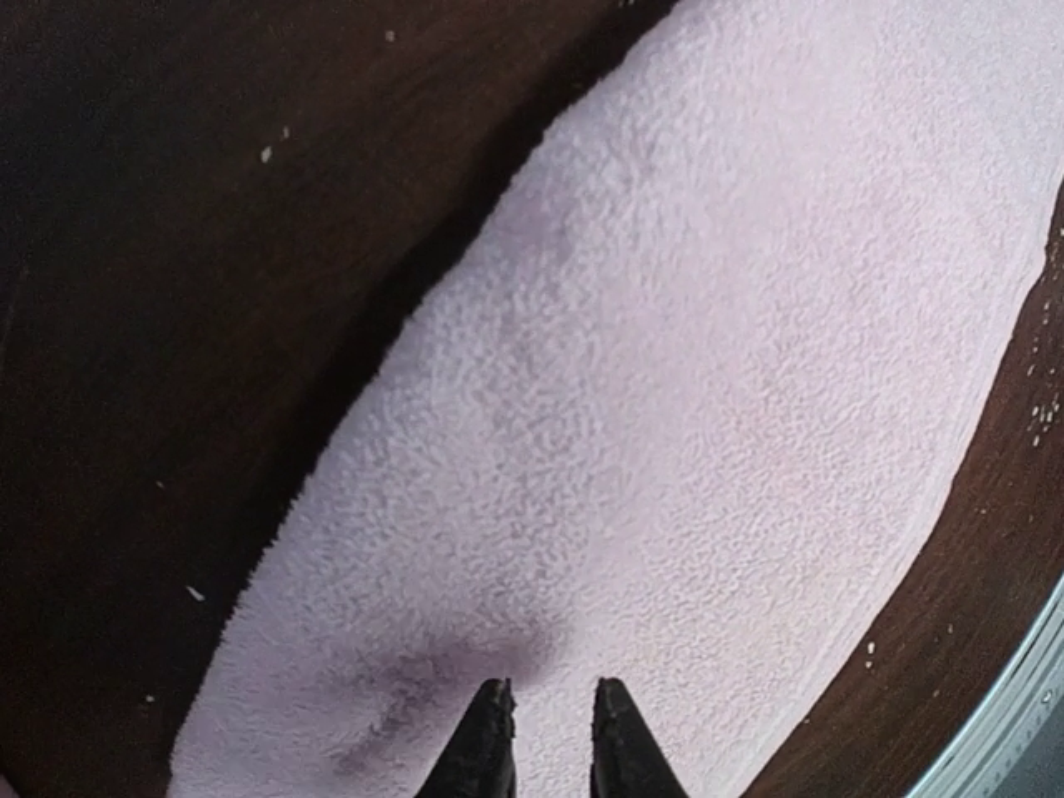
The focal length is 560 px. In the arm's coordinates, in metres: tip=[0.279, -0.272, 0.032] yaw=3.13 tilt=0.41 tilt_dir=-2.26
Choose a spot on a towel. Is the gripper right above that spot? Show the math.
Towel: pixel (652, 453)
Spot straight below the gripper: (522, 642)
Error right in the picture ~ 0.029 m
Error up in the picture ~ 0.041 m
Picture right, in the arm's axes = (cos(yaw), sin(yaw)) = (cos(3.13), sin(3.13)) = (-1.000, 0.012)
Picture up, in the arm's axes = (-sin(yaw), cos(yaw)) = (-0.012, -1.000)
Move = error right * picture right + error up * picture up = 0.029 * (-1.000, 0.012) + 0.041 * (-0.012, -1.000) = (-0.029, -0.041) m
New position = tip + move = (0.279, -0.272) + (-0.029, -0.041) = (0.250, -0.313) m
Length of the move = sqrt((-0.029)**2 + (-0.041)**2) = 0.050 m
Lined up (within 0.02 m)? 0.050 >= 0.02, so no
